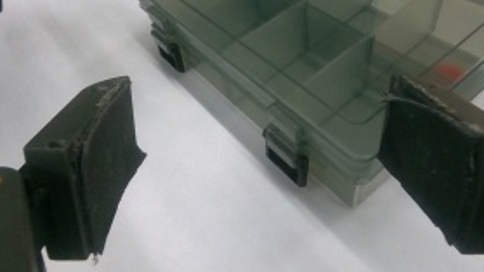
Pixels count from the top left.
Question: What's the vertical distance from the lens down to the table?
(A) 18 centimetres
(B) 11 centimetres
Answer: A

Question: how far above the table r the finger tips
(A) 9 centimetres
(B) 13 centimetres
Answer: A

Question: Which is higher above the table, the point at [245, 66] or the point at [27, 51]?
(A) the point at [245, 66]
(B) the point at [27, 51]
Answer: A

